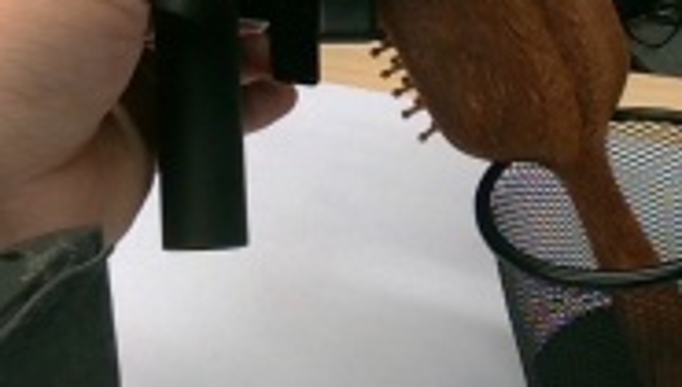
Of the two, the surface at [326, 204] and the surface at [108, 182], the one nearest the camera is the surface at [108, 182].
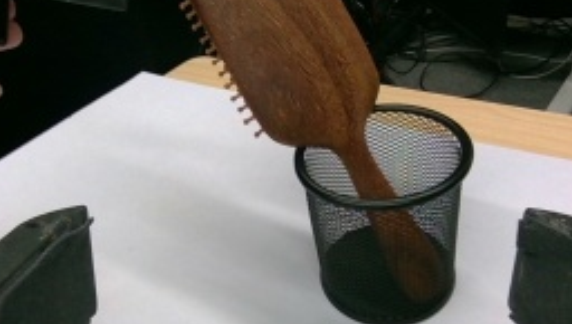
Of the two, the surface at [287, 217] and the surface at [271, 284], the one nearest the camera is the surface at [271, 284].
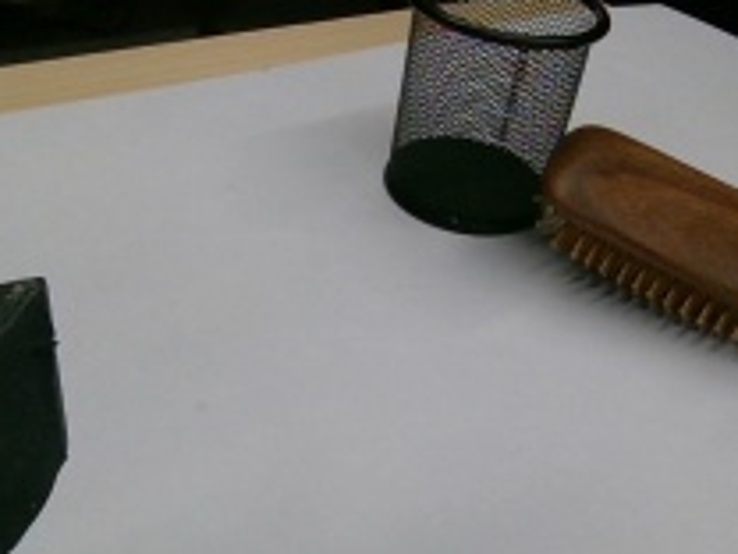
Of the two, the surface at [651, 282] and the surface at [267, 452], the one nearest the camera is the surface at [267, 452].
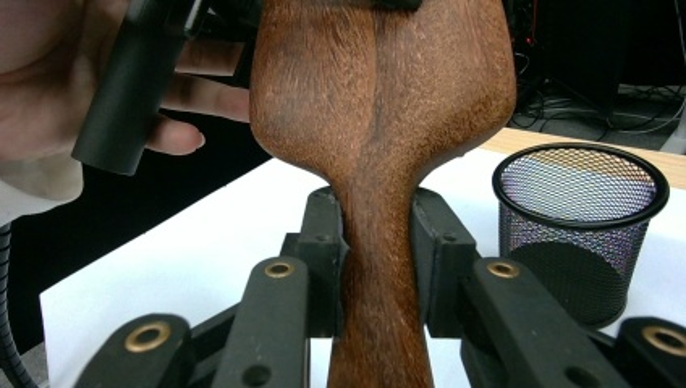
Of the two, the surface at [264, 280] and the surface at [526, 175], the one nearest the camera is the surface at [264, 280].
